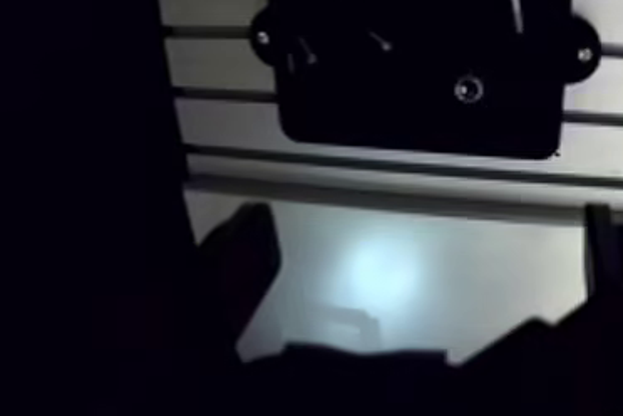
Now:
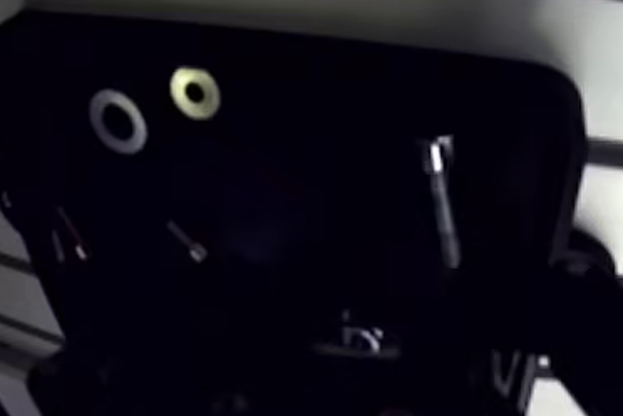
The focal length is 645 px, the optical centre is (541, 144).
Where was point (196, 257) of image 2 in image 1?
[386, 48]
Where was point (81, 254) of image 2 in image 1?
[311, 60]
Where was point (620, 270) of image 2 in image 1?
[602, 39]
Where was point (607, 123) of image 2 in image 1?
out of view
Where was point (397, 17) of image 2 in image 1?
out of view
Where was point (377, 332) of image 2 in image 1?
[480, 85]
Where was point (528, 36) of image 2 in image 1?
out of view
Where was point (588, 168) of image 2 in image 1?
out of view
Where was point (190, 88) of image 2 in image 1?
out of view
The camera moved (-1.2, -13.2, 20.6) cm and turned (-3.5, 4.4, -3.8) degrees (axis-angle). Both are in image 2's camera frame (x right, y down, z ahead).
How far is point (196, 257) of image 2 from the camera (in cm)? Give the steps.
Same point in image 1: (386, 48)
Lens distortion: too large to triangulate
Estimated depth ≈ 19.3 cm
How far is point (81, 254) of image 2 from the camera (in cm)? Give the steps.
Same point in image 1: (311, 60)
Lens distortion: too large to triangulate
Estimated depth ≈ 19.2 cm
